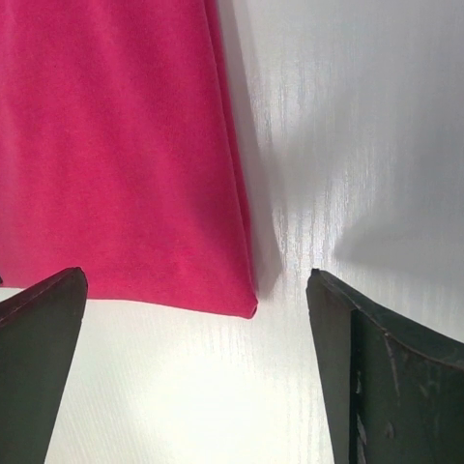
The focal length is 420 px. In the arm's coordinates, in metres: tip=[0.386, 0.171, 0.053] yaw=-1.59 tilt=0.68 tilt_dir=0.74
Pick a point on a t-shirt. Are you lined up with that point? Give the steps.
T-shirt: pixel (73, 145)
Where the gripper would land if lowered vertically: (228, 248)
Offset right in the picture ≈ -0.076 m
Offset up in the picture ≈ 0.038 m
Picture right, in the arm's axes = (cos(yaw), sin(yaw)) = (cos(-1.59), sin(-1.59)) = (-0.019, -1.000)
Picture up, in the arm's axes = (-sin(yaw), cos(yaw)) = (1.000, -0.019)
Move = offset right × picture right + offset up × picture up = -0.076 × (-0.019, -1.000) + 0.038 × (1.000, -0.019) = (0.039, 0.075) m
New position = tip + move = (0.386, 0.171) + (0.039, 0.075) = (0.425, 0.246) m
Distance to move = √(0.039² + 0.075²) = 0.085 m
Lined up (within 0.02 m)? 0.085 ≥ 0.02, so no
